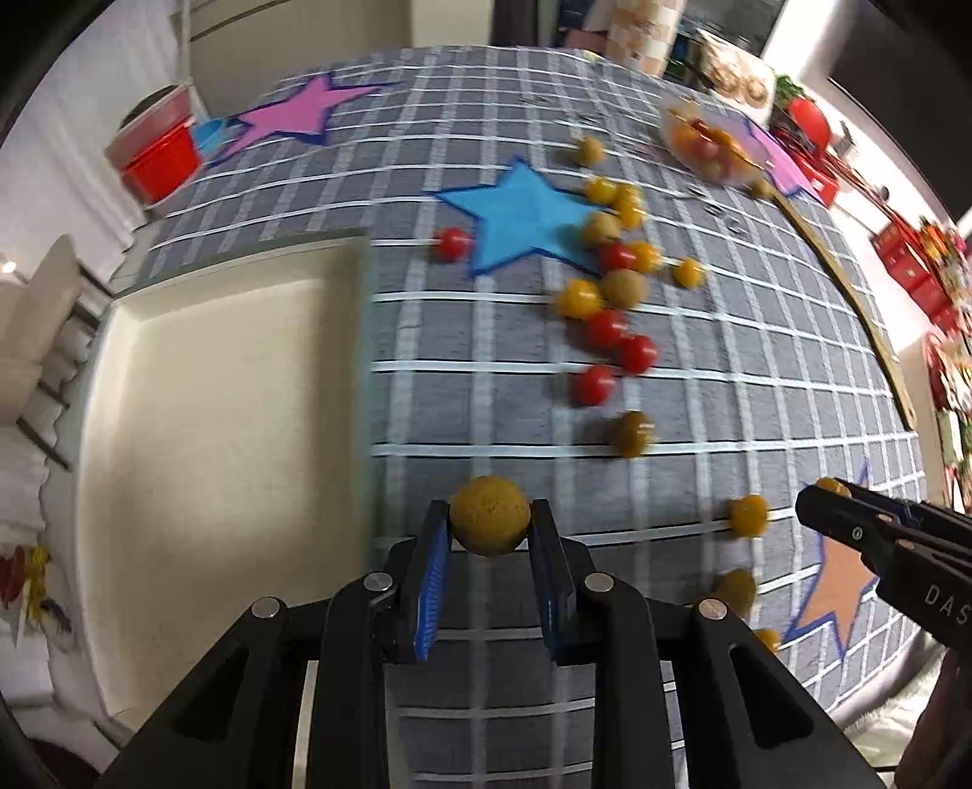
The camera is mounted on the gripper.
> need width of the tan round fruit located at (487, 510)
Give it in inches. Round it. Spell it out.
one inch
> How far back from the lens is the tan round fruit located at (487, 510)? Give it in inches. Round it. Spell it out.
four inches
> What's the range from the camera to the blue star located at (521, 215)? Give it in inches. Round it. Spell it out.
nine inches
